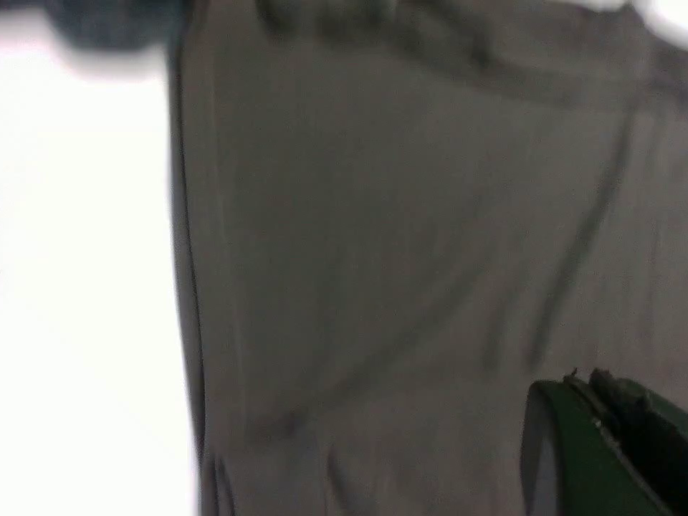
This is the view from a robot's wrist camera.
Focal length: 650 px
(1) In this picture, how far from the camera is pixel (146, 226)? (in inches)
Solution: 15.6 in.
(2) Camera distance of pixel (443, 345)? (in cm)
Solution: 42.2 cm.
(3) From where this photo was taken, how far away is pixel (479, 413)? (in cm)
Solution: 40.9 cm.
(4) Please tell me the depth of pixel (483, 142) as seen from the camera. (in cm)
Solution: 50.9 cm.
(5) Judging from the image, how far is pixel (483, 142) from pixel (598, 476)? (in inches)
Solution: 17.5 in.
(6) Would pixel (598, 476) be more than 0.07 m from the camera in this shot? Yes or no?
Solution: Yes.
